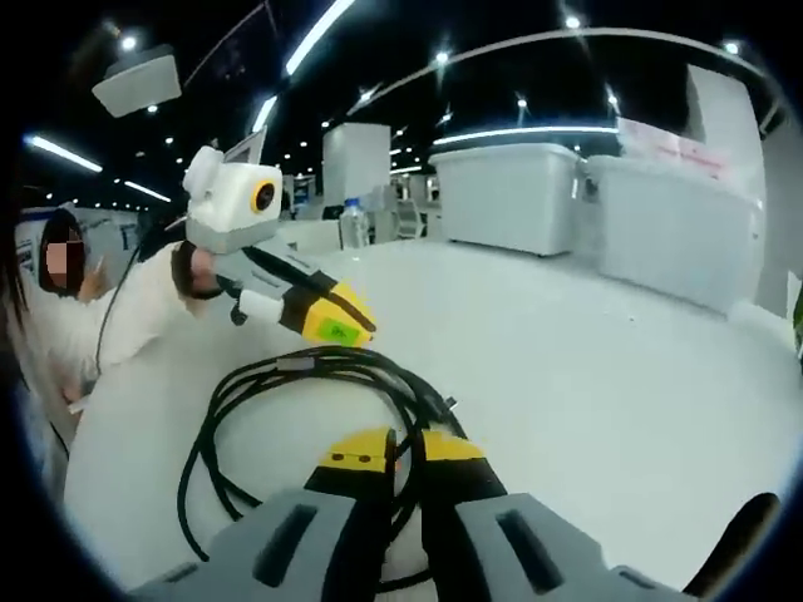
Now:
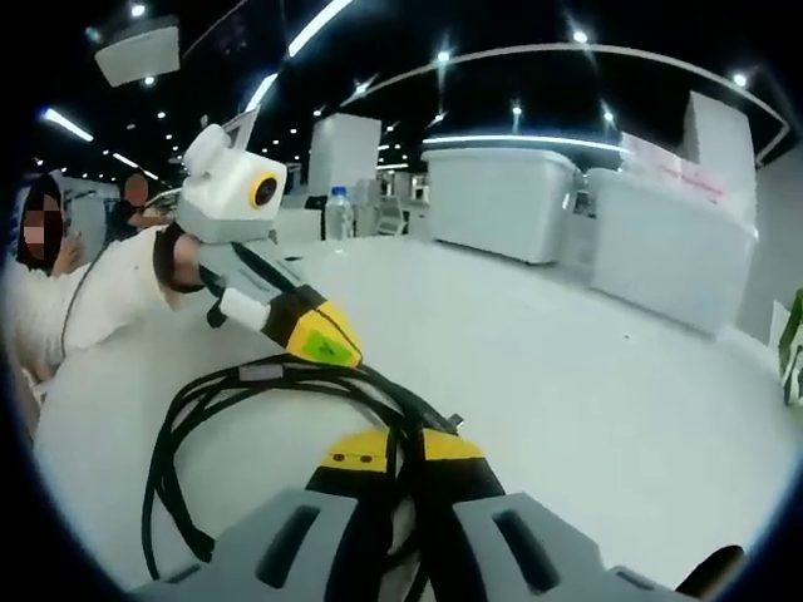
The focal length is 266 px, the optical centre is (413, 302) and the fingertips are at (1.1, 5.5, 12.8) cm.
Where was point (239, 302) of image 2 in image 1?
[254, 301]
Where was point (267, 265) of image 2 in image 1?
[277, 260]
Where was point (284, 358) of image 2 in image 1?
[312, 351]
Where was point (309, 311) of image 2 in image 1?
[319, 299]
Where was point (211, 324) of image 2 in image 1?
[235, 322]
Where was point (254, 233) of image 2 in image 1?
[260, 236]
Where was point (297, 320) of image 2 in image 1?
[309, 308]
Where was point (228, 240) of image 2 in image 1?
[238, 247]
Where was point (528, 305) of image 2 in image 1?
[539, 296]
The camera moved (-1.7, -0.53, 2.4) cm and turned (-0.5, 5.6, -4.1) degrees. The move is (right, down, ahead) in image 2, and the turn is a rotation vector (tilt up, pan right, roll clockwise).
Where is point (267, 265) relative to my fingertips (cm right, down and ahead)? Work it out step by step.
Match in image 1: (277, 260)
Lens distortion: too large to triangulate
Estimated depth ≈ 17.8 cm
Right of the camera ≈ -11.0 cm
Down from the camera ≈ -2.8 cm
From the fingertips = (right, down, depth) - fingertips = (-11.0, -2.8, 17.8) - (1.1, 5.5, 12.8) = (-12.1, -8.3, 5.0) cm
Would the fingertips close on that exact spot? no
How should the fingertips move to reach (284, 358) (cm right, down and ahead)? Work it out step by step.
Match in image 1: (312, 351)
Lens distortion: too large to triangulate
Estimated depth ≈ 17.8 cm
Right of the camera ≈ -9.7 cm
Down from the camera ≈ 4.2 cm
From the fingertips = (right, down, depth) - fingertips = (-9.7, 4.2, 17.8) - (1.1, 5.5, 12.8) = (-10.8, -1.3, 5.0) cm
Would the fingertips close on that exact spot? no
